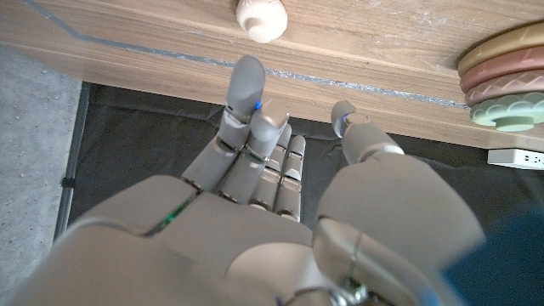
What's the camera depth reading for the surface at column 312, row 116? The depth of the surface at column 312, row 116 is 540 mm.
How much distance separates the camera from the surface at column 156, row 44? Looking through the camera, the surface at column 156, row 44 is about 287 mm away.
Who's farther from the camera here, the surface at column 147, row 92 or the surface at column 88, row 72? Of the surface at column 147, row 92 and the surface at column 88, row 72, the more distant from the viewpoint is the surface at column 147, row 92.
What's the z-distance of the surface at column 396, row 109 from the camera? The estimated depth of the surface at column 396, row 109 from the camera is 405 mm.
Give the depth of the surface at column 50, row 67 relative to the camera. Looking through the camera, the surface at column 50, row 67 is about 450 mm away.
What's the spatial distance between the surface at column 50, row 67 and the surface at column 88, row 72? A string stretched from the surface at column 50, row 67 to the surface at column 88, row 72 would measure 93 mm.
Give me the depth of the surface at column 461, row 13. The surface at column 461, row 13 has a depth from the camera of 167 mm.
